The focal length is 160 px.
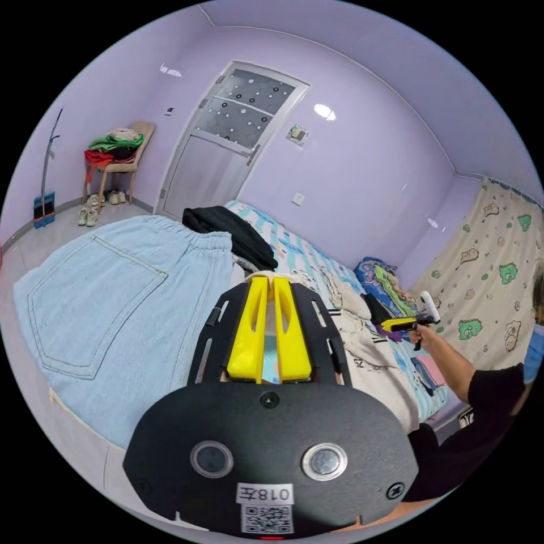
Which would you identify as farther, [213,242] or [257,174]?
[257,174]

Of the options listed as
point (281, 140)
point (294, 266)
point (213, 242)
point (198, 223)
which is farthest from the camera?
point (281, 140)

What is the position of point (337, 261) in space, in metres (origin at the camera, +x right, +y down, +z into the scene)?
(0.908, -0.226, 2.193)

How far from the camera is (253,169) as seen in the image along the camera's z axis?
1.66 m

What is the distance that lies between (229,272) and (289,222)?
1.77 metres

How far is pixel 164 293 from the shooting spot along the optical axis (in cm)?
22.8

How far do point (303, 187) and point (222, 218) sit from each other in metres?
1.45

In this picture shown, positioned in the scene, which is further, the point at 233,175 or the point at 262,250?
the point at 233,175

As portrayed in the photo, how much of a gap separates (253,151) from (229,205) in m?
0.78

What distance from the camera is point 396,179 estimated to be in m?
1.54

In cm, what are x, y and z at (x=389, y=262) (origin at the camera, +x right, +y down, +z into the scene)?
(184.8, -24.3, 217.8)

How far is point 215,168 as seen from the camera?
5.436 feet

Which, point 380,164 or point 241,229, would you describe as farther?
point 380,164

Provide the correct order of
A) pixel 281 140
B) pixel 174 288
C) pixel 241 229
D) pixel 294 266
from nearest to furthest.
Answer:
pixel 174 288
pixel 241 229
pixel 294 266
pixel 281 140

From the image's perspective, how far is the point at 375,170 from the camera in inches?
60.06

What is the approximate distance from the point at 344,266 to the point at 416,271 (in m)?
1.18

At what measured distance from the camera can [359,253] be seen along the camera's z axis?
212.8 centimetres

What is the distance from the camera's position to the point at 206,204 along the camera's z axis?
1.89m

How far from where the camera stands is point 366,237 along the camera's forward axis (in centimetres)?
200.4

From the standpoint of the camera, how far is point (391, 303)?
148.4cm

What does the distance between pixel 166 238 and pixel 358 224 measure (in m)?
2.21

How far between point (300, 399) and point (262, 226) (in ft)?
5.13

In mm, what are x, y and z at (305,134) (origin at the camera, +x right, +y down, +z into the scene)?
(359, -1670, 1403)
